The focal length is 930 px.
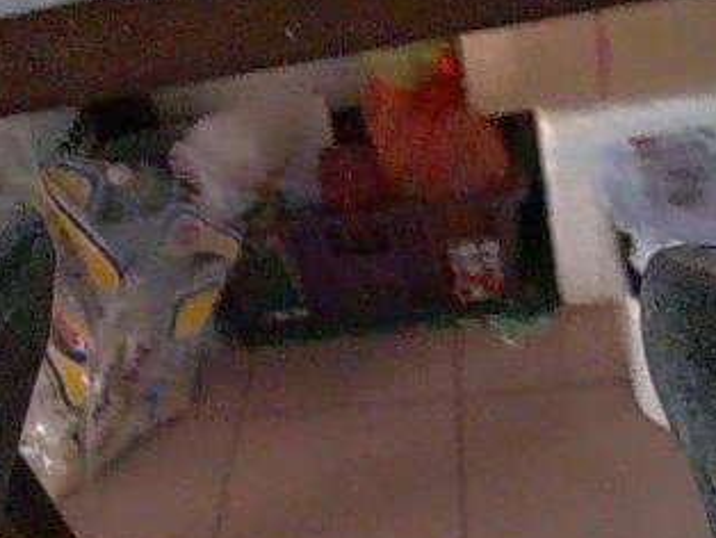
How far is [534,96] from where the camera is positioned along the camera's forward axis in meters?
1.007

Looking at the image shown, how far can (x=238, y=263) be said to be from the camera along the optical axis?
46.92 inches

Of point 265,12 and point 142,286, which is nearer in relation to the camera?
point 265,12

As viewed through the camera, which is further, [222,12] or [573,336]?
[573,336]

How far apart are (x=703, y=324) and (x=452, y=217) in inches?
40.93

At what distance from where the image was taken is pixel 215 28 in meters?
0.494

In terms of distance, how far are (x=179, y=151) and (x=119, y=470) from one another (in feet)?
1.329

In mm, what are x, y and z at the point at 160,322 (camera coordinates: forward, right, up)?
(1105, -238, -64)

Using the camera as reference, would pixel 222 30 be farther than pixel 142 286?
No

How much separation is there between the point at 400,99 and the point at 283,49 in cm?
57.8

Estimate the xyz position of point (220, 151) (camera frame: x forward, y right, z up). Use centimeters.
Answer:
(112.3, -17.1, 14.5)

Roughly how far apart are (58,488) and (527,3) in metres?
0.881

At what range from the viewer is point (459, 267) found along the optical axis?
3.880 feet

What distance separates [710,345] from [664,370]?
0.011 m

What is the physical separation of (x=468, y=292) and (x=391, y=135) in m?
0.245

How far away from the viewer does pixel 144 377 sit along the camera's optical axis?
44.28 inches

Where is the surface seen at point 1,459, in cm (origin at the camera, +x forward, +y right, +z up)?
(8.4, -3.3, -1.7)

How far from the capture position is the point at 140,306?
3.553ft

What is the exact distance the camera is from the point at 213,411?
120.4cm

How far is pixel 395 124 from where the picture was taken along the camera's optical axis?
1079 millimetres

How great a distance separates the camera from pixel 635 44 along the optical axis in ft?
3.163
